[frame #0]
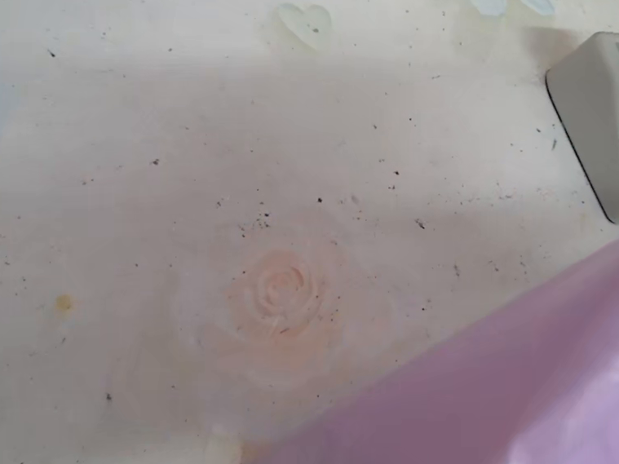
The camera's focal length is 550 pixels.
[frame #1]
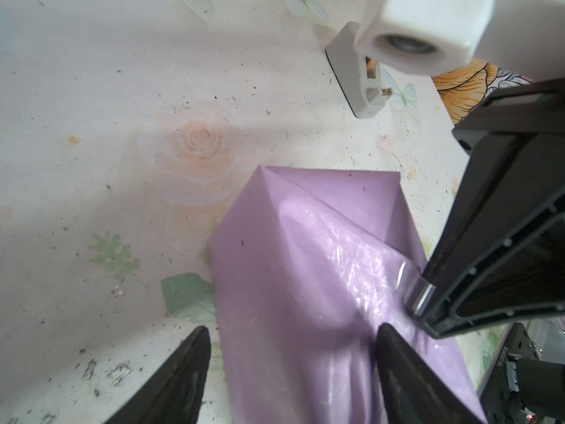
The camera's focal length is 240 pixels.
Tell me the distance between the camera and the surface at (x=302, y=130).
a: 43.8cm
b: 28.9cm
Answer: b: 28.9cm
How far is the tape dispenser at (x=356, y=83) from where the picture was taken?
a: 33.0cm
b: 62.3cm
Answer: a: 33.0cm
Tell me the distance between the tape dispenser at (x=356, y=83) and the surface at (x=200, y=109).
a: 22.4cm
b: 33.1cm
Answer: a: 22.4cm
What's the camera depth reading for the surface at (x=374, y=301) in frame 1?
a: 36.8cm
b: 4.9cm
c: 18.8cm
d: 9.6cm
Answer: d: 9.6cm
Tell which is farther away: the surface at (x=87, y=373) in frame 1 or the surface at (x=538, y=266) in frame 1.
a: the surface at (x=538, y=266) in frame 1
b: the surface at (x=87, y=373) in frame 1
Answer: b: the surface at (x=87, y=373) in frame 1
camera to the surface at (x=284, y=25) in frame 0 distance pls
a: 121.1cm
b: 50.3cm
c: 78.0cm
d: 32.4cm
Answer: d: 32.4cm
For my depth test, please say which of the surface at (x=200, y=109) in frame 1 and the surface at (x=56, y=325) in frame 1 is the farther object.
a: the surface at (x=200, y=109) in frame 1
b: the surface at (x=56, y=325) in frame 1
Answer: a: the surface at (x=200, y=109) in frame 1
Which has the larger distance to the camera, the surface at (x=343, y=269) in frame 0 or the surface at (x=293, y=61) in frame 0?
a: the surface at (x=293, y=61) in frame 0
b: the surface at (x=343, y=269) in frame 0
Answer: a: the surface at (x=293, y=61) in frame 0
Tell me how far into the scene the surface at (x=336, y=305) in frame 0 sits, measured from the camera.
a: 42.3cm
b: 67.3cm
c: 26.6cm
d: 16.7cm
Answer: c: 26.6cm
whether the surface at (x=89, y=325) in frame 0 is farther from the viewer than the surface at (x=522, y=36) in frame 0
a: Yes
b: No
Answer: b: No
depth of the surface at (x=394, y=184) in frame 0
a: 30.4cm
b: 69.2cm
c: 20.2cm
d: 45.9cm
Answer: a: 30.4cm
